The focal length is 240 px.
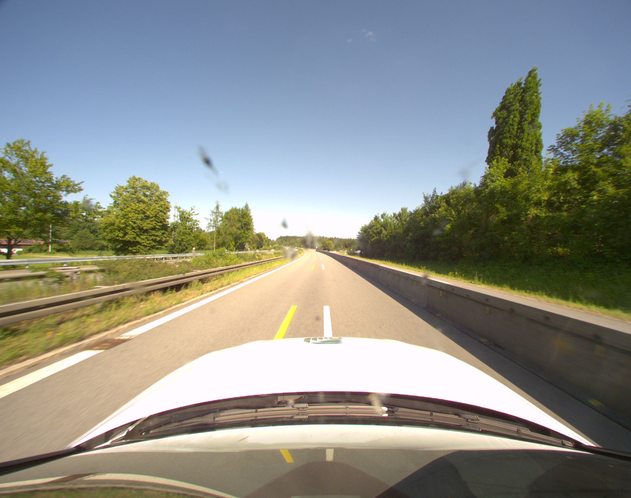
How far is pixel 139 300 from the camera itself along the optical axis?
19.9 feet

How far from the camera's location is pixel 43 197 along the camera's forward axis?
1634 cm

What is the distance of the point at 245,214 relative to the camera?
195 feet

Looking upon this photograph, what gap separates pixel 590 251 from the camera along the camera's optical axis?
35.7 ft

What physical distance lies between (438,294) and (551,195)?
12309 mm

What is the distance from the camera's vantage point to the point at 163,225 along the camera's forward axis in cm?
2848

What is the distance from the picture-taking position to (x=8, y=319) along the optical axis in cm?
344

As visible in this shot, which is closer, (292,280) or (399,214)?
(292,280)

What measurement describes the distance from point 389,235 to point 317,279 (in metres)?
30.4

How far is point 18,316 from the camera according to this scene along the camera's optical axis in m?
3.59

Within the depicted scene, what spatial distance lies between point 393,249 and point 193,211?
102 ft

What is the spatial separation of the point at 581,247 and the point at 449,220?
10.8 metres

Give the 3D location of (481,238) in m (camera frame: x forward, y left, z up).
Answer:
(18.16, -12.43, 0.66)

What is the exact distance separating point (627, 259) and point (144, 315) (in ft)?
56.6

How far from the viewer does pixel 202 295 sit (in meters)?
7.72

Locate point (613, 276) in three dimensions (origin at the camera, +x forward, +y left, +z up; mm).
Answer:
(9426, -11700, -1131)

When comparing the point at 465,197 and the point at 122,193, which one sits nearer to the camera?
the point at 465,197

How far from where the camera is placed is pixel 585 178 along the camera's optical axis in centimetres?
1164

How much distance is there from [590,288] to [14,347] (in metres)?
16.0

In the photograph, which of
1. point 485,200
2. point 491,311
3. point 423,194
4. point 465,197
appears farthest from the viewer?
point 423,194

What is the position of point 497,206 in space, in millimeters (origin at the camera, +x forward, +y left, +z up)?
(18874, -14215, 3249)

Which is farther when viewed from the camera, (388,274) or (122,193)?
(122,193)

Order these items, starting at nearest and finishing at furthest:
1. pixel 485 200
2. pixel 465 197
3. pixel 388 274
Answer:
pixel 388 274 → pixel 485 200 → pixel 465 197
